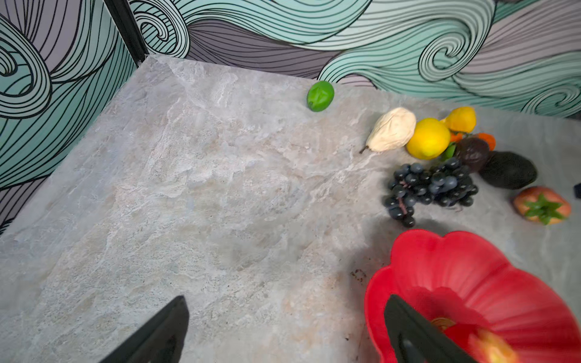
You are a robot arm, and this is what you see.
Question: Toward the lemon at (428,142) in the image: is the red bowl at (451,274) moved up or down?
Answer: up

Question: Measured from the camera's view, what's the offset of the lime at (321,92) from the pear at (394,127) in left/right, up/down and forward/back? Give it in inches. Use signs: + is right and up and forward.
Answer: -4.9, 3.1, 1.8

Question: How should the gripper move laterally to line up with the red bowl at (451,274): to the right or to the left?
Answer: right

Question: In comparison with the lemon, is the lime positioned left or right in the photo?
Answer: left

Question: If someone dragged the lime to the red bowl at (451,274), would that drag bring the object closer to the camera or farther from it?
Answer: closer

